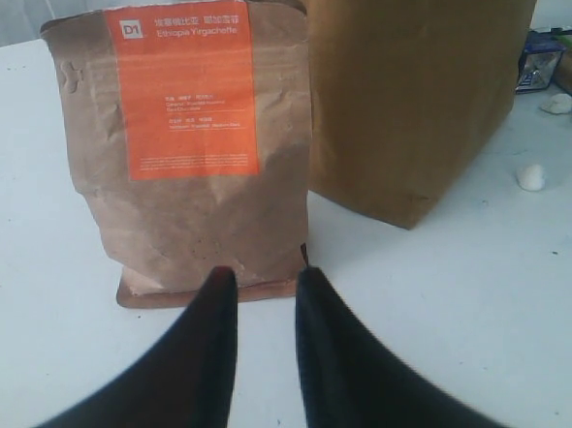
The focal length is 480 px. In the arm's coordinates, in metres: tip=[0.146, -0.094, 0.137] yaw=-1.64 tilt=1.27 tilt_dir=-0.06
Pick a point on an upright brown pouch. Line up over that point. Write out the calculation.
Upright brown pouch: at (189, 148)
Spot straight below the gripper: below the image
Gap right in the image ~ -0.039 m
Gap up in the image ~ 0.123 m
Image right, in the arm's axes = (cos(yaw), sin(yaw)) = (cos(-1.64), sin(-1.64)) = (-0.069, -0.998)
Image up, in the arm's axes = (-sin(yaw), cos(yaw)) = (0.998, -0.069)
Move = gap right * image right + gap up * image up = -0.039 * (-0.069, -0.998) + 0.123 * (0.998, -0.069) = (0.125, 0.030) m
Goal = tip + move = (0.146, -0.094) + (0.125, 0.030) = (0.271, -0.064) m
Length of the move = sqrt(0.125**2 + 0.030**2) = 0.129 m
Lined up to begin with (within 0.02 m)? 0.129 >= 0.02, so no
